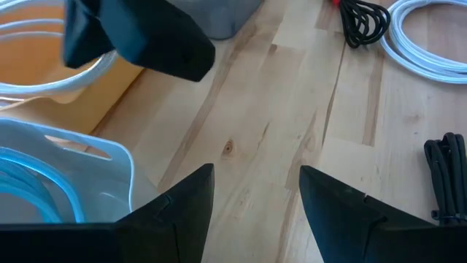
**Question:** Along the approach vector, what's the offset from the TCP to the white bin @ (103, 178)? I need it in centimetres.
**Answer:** 8.6

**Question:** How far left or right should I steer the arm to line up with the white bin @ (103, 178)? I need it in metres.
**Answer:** 0.129 left

